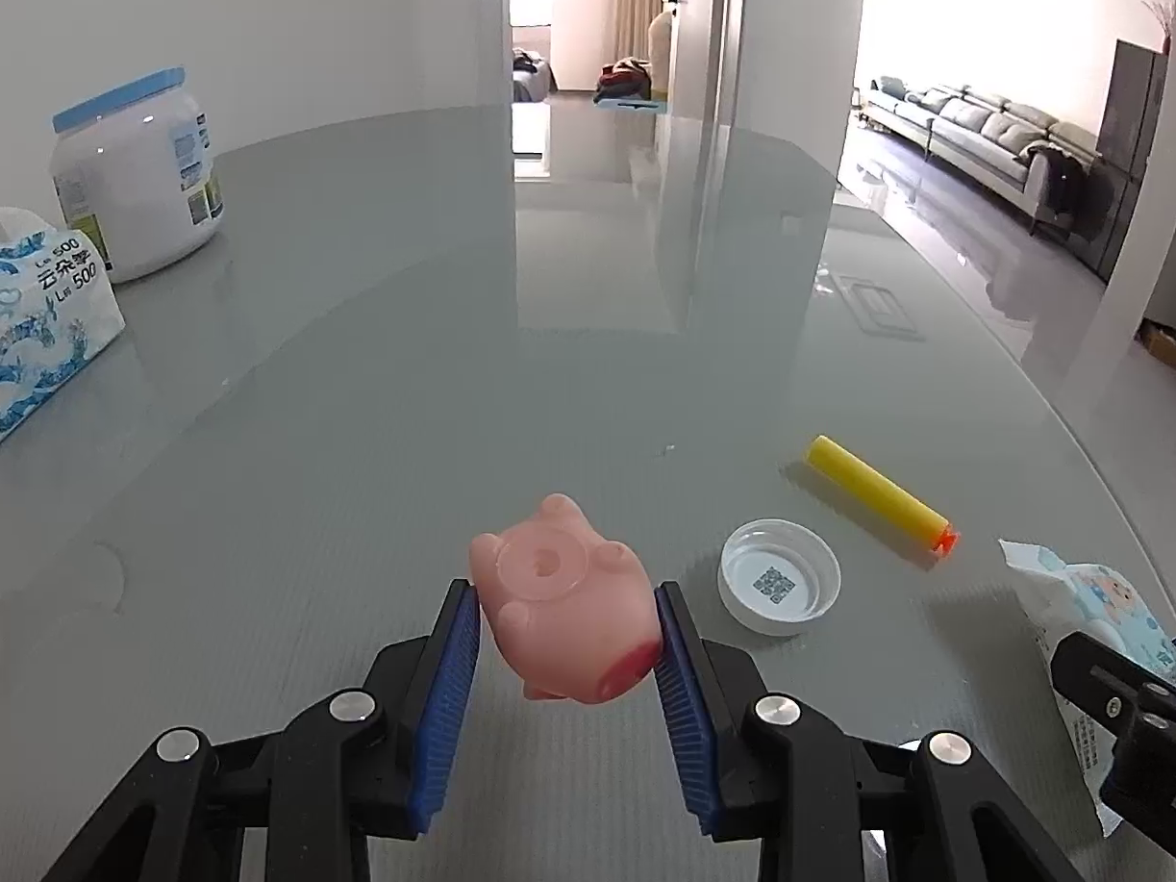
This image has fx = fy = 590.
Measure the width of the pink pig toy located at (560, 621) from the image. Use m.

0.032

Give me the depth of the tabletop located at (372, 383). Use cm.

26.6

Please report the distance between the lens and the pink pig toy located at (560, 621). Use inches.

4.0

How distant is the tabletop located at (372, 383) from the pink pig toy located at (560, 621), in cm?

19.7

